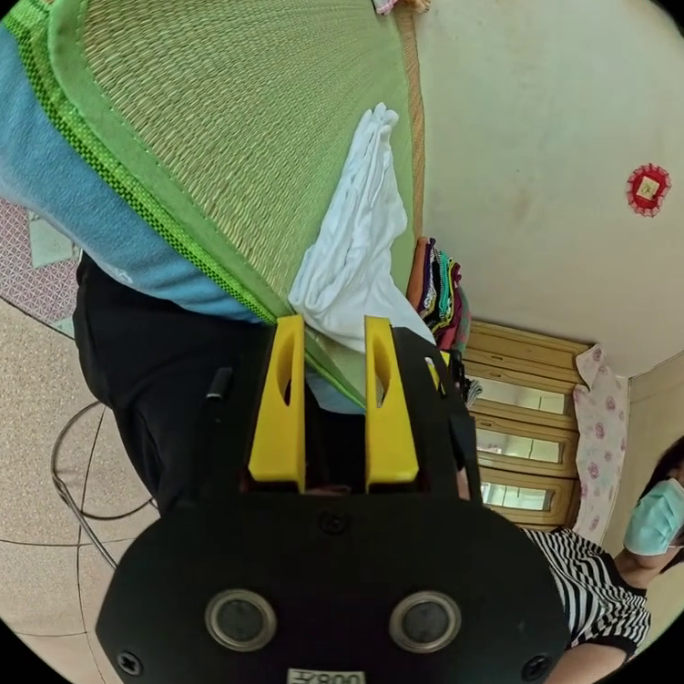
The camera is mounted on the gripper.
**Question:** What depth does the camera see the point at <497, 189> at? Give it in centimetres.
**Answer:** 121.1cm.

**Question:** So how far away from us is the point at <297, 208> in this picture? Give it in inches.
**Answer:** 9.7in.

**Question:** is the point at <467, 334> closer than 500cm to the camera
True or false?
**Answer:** True.

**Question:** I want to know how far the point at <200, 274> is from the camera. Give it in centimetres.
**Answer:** 17.4cm.

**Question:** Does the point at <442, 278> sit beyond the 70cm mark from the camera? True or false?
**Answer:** True.

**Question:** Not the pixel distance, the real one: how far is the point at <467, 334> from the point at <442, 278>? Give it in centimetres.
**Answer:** 76.7cm.

